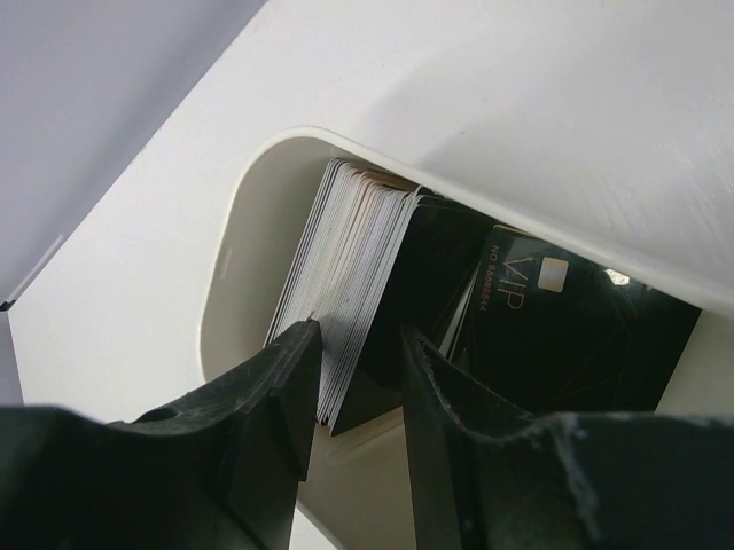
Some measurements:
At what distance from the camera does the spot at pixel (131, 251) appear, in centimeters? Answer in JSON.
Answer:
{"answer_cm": 36.2}
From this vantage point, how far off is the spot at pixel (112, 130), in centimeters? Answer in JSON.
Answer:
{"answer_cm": 35.0}
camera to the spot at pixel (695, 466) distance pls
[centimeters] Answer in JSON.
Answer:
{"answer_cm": 3.1}
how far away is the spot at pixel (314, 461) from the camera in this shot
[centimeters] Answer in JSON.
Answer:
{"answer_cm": 13.2}
